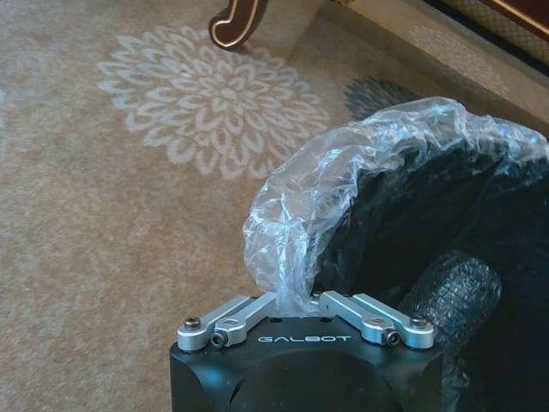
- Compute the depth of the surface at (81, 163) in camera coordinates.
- Roughly 47.2 cm
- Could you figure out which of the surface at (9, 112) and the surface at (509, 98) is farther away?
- The surface at (509, 98)
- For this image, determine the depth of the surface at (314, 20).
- Roughly 102.9 cm
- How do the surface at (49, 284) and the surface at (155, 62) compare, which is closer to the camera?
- The surface at (49, 284)
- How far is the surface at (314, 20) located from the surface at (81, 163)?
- Roughly 85.5 cm
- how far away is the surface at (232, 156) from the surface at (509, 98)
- Roughly 126.6 cm
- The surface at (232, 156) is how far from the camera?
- Roughly 58.7 cm
